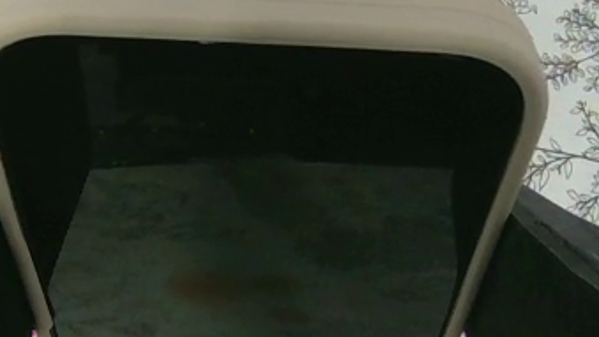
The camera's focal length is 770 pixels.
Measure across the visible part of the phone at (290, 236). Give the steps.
Actual span ≈ 6.4 cm
Edges: (3, 226), (491, 244)
Apparent span = √((491 - 3)² + (244 - 226)²) = 488 px
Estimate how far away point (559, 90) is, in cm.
28.9
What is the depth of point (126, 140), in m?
0.092
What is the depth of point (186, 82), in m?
0.086
